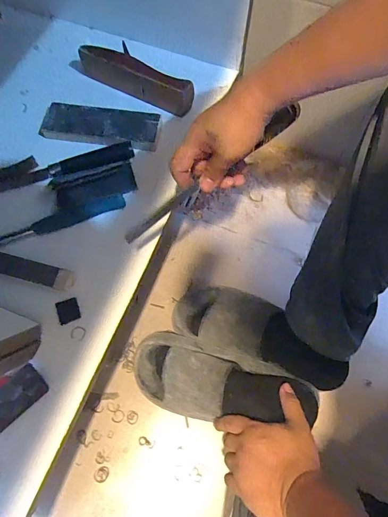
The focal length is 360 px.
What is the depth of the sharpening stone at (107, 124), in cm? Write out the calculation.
Opposite edges: (42, 120), (158, 133)
Real size ≈ 18.1 cm
Size in pixels = √((158 − 42)² + (133 − 120)²) = 117 px
Distance = focal length × real size / size in pixels = 360 × 18.1 / 117 = 55.7 cm
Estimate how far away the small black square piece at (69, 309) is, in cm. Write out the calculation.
Opposite edges: (64, 300), (71, 322)
Real size ≈ 3.0 cm
Size in pixels = √((71 − 64)² + (322 − 300)²) = 23 px
Distance = focal length × real size / size in pixels = 360 × 3.0 / 23 = 47.0 cm
